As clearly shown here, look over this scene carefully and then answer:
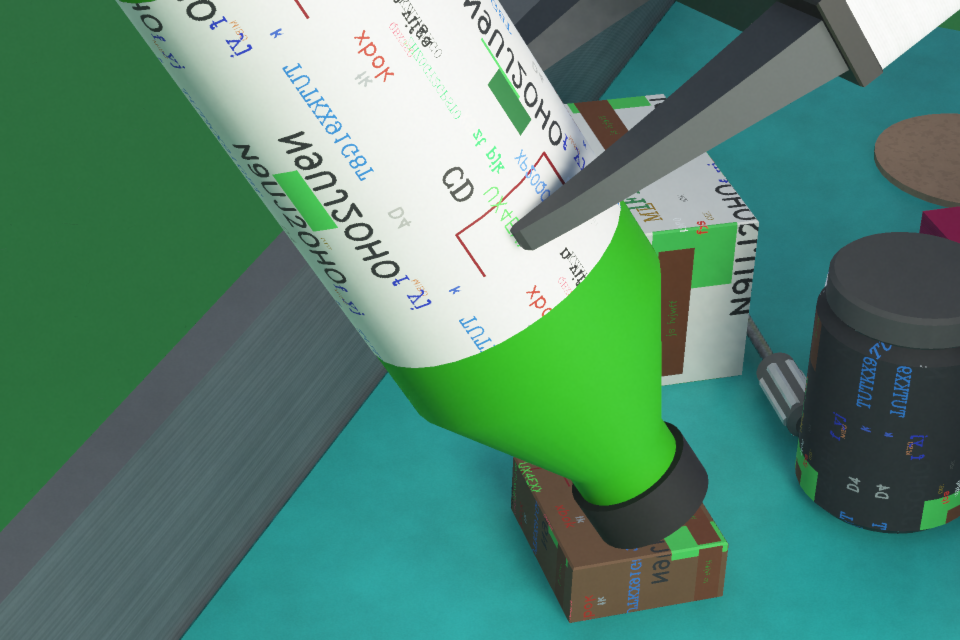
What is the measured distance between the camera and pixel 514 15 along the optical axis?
114.1cm

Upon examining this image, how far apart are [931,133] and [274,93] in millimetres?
868

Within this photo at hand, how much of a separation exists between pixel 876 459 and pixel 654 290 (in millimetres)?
461

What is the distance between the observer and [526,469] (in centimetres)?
94.7

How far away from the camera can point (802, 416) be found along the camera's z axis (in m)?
0.97

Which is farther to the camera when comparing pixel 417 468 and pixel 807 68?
pixel 417 468

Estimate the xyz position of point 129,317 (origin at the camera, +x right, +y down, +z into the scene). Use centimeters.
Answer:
(-36.7, -0.3, 237.3)

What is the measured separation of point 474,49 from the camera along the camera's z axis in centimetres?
46.0

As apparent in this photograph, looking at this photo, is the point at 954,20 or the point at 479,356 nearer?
the point at 479,356

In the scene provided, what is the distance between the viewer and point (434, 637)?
2.950ft

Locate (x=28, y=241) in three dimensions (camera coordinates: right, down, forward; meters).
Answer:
(-0.497, -0.086, 2.495)

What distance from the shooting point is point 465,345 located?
1.579 ft

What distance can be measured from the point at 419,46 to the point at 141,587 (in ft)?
1.46

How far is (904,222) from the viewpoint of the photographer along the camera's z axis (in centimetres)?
118.8

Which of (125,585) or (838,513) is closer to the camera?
(125,585)

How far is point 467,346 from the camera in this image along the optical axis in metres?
0.48

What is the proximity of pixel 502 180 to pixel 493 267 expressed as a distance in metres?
0.02
